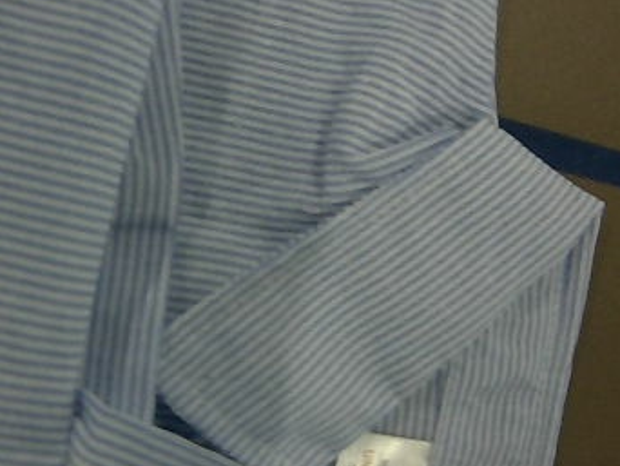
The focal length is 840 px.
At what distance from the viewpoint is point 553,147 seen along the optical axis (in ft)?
0.740

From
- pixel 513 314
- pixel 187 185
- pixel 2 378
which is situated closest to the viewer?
pixel 2 378

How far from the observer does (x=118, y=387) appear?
187 millimetres

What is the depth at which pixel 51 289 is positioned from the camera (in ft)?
0.577

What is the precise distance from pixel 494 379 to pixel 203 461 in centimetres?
8.4

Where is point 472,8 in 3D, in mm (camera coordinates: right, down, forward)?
(42, -59, 217)

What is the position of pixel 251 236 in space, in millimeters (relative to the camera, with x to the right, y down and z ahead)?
(-14, 1, 203)

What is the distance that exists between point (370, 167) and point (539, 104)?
0.169 feet

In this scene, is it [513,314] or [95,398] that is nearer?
[95,398]

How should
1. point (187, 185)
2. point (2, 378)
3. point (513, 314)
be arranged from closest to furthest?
point (2, 378) < point (187, 185) < point (513, 314)

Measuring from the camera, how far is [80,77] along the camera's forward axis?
0.175 metres

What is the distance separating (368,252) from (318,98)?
0.040 m

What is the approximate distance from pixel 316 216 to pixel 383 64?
1.63 inches

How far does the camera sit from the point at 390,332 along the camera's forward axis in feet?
0.684

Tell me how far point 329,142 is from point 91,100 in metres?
0.059

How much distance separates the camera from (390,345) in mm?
209

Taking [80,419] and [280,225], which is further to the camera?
[280,225]

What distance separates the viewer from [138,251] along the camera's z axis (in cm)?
19.0

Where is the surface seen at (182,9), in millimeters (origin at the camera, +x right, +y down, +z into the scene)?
(-30, -53, 195)

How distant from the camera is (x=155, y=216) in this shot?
190 millimetres

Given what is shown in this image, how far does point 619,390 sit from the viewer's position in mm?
234

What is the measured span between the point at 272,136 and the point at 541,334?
9.0 cm
